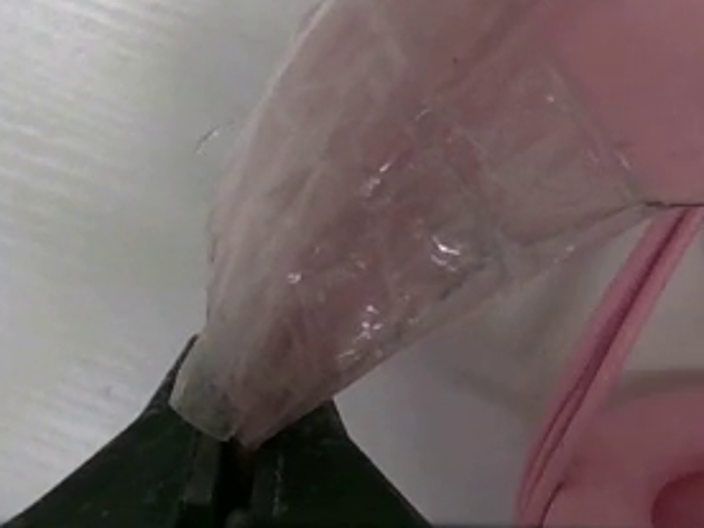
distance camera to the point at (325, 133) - 0.10 meters
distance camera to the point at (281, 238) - 0.10 meters
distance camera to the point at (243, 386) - 0.10 meters
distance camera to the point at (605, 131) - 0.10 meters
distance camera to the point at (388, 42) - 0.10 meters
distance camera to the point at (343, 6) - 0.11 meters
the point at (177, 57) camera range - 0.24 meters
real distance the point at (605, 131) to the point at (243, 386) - 0.04 meters
